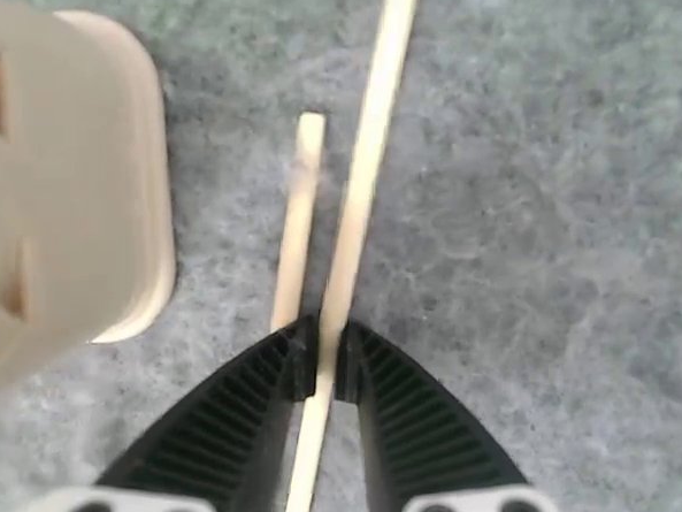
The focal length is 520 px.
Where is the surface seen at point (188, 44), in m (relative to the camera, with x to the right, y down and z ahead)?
(-0.033, -0.046, 0.114)

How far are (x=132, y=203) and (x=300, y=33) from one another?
5.1cm

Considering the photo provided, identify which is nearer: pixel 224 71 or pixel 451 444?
pixel 451 444

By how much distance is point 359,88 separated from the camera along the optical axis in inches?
4.39

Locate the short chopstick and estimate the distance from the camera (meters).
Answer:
(301, 208), 0.116 meters

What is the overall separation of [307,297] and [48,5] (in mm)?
86

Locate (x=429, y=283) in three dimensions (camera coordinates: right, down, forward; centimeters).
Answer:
(2.0, 0.6, 11.7)

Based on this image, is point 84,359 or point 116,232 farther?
point 84,359

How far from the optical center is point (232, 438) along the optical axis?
9.2 cm

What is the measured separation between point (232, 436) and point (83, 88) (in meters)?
0.067

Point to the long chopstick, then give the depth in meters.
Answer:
(368, 151), 0.112 meters

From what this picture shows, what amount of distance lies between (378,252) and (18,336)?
6.9 cm

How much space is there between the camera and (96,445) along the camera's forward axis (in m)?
0.134

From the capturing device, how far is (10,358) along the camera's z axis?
8.0 cm

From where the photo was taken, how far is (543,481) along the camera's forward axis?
4.86 inches

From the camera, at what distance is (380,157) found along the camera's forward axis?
0.372ft

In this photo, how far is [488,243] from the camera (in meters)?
0.114

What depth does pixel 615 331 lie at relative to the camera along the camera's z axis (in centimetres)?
11.4
